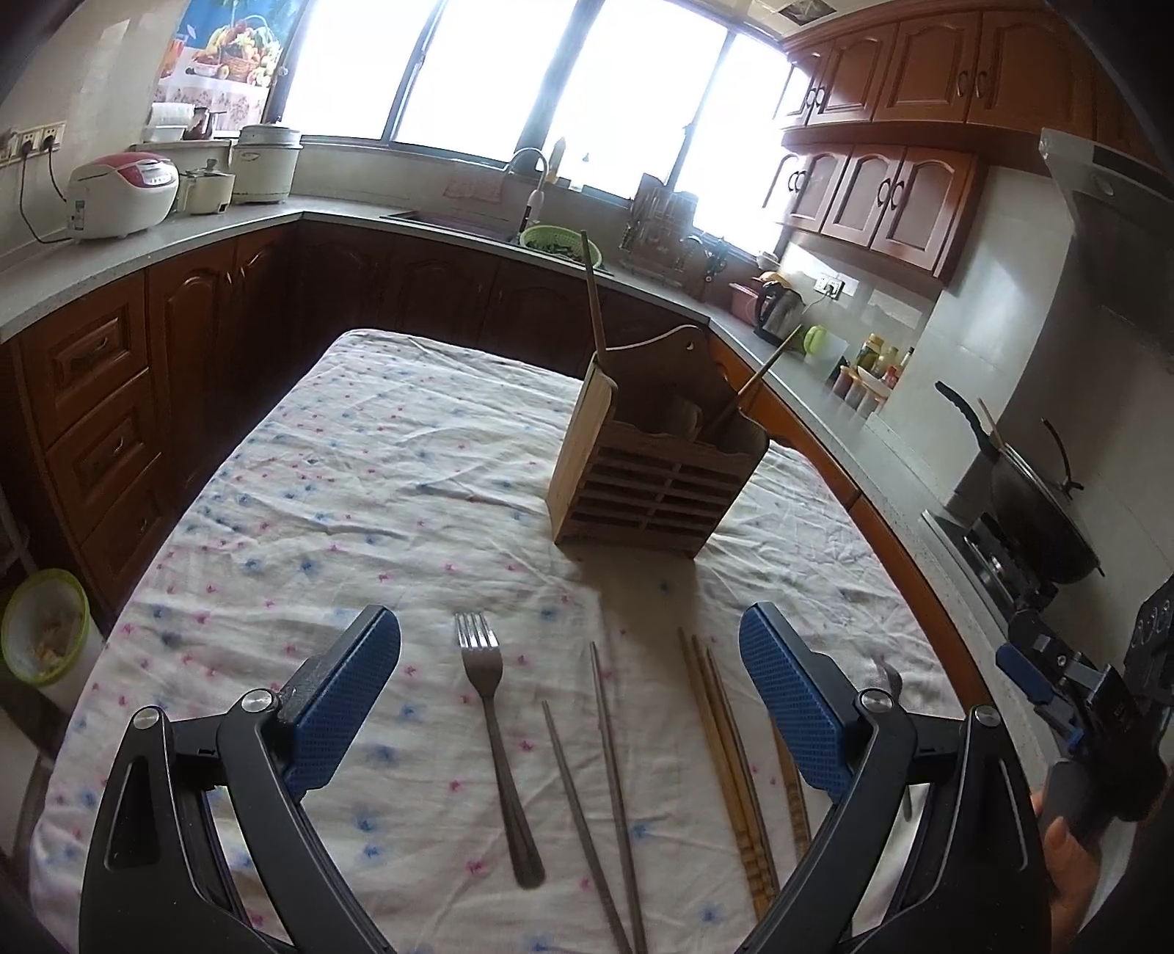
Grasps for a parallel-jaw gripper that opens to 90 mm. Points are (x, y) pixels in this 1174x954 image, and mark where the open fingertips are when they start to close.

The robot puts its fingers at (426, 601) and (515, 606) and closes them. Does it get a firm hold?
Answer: No

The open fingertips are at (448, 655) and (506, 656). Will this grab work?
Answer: Yes

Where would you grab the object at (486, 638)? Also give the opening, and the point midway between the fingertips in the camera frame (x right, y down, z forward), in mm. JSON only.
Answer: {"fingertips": [[441, 660], [514, 662]], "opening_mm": 45, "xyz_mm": [-52, 108, 253]}

